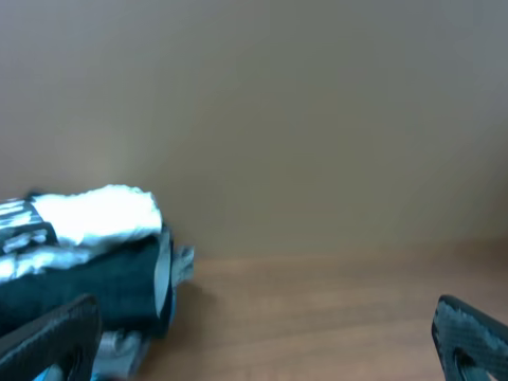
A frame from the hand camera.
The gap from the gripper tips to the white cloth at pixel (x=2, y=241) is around 378mm.
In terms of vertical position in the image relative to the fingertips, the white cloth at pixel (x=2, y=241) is further up.
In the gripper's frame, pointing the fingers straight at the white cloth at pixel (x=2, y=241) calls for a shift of 277mm to the left and 130mm down.
